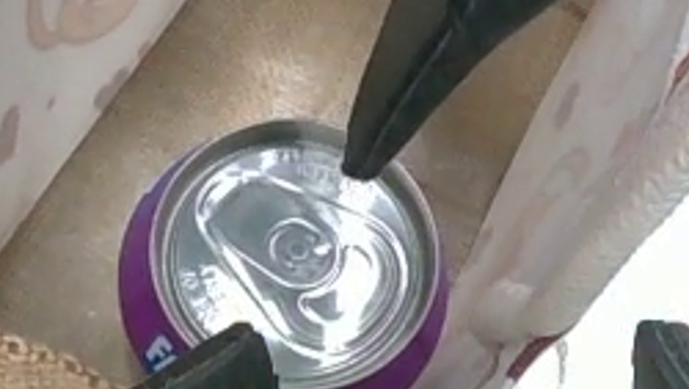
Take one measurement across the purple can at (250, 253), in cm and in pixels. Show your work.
Physical span ≈ 6.1 cm
Edge pixels: (148, 191), (426, 361)
Span in the image = √((426 − 148)² + (361 − 191)²) = 326 px
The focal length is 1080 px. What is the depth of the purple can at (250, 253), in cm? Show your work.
Depth = focal length × physical span / span in the image = 1080 × 6.1 / 326 = 20.2 cm
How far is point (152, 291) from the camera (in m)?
0.193
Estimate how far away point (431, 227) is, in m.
0.213
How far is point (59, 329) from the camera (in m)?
0.289
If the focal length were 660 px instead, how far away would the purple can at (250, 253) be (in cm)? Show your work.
Depth = focal length × physical span / span in the image = 660 × 6.1 / 326 = 12.3 cm
